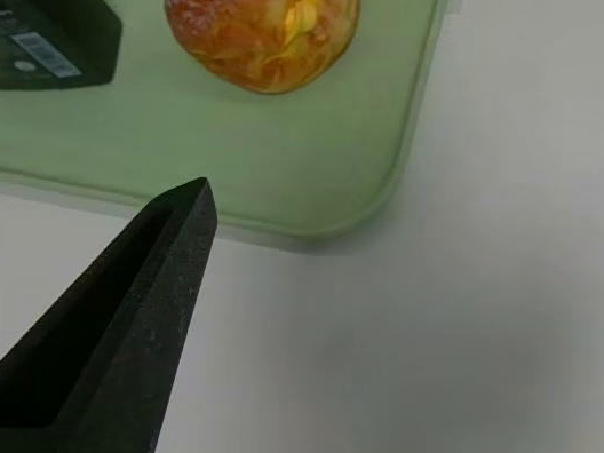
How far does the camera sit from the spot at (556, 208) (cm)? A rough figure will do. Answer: Looks like 27 cm.
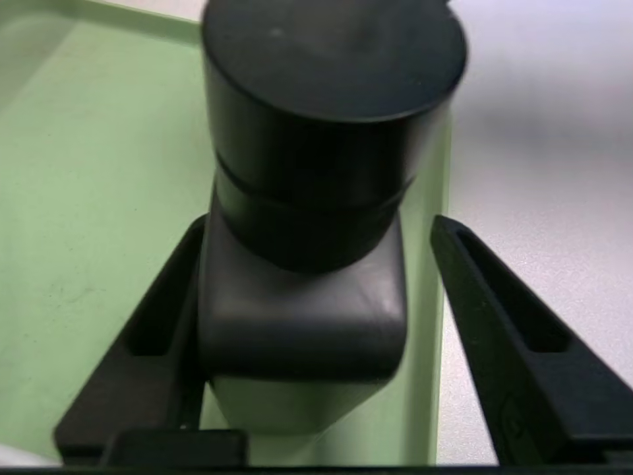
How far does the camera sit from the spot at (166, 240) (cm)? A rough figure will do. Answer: Looks like 18 cm.
